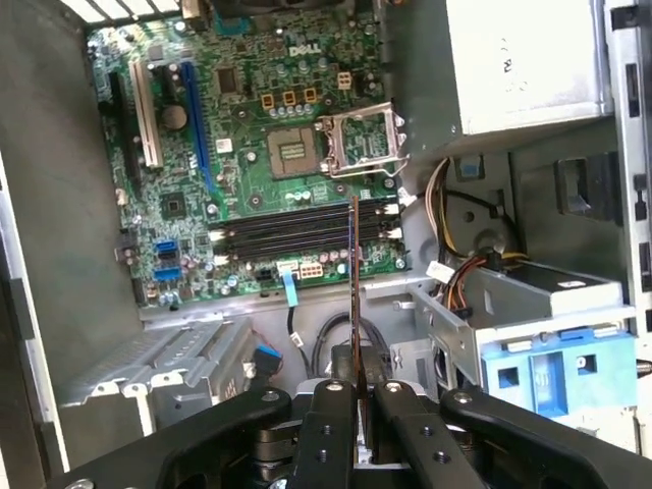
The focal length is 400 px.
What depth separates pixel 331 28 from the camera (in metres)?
0.343

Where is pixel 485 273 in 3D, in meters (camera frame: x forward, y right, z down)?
(0.307, 0.121, 0.019)

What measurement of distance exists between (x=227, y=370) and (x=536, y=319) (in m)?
0.200

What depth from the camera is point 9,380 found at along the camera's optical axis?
0.204m

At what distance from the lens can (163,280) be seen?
357 mm

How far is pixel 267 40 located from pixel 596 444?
0.356m

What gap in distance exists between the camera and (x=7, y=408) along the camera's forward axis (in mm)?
205

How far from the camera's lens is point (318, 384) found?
123mm

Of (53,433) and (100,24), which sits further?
(100,24)

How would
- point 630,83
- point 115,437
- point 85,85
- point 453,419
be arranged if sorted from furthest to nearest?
point 85,85 > point 115,437 > point 630,83 > point 453,419

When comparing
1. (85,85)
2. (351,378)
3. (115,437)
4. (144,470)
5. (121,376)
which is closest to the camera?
(144,470)

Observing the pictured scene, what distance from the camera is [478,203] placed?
1.203 ft

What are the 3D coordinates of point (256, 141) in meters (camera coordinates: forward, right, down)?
(0.350, -0.061, -0.094)

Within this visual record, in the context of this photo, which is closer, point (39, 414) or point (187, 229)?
point (39, 414)

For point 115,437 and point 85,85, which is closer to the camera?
point 115,437

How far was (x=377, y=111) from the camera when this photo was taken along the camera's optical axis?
33.2cm

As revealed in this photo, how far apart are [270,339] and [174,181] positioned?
0.168 m

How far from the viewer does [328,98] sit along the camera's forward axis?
0.348 metres

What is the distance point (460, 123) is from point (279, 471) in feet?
0.610

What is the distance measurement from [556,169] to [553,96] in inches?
1.53

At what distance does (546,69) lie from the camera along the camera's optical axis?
21.1 centimetres

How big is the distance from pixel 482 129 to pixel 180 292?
0.907 feet

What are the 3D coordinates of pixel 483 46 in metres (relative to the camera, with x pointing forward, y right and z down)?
(0.209, 0.082, -0.106)
